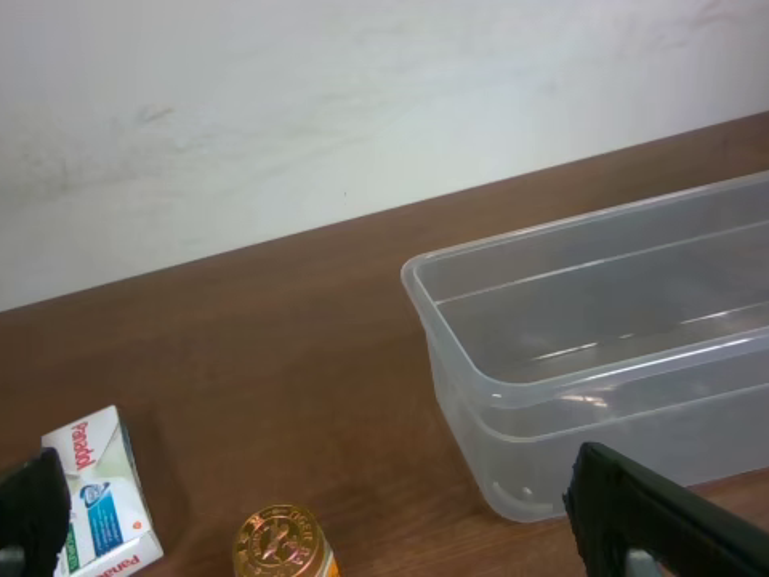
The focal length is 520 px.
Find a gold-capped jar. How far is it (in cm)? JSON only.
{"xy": [281, 547], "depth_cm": 21.8}
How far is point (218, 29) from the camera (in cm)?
52.4
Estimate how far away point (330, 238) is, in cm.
60.2
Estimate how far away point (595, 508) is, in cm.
8.7
